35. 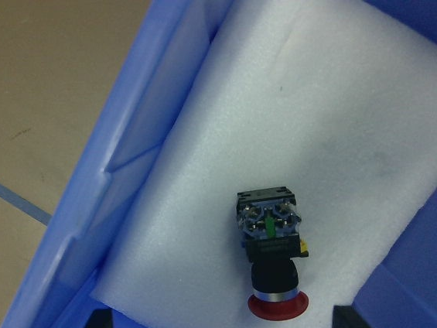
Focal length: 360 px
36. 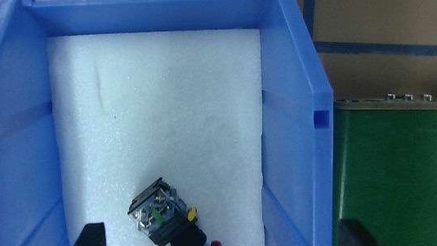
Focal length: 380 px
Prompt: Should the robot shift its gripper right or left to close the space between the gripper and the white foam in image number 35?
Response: Right.

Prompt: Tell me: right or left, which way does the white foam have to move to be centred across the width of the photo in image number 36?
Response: Right.

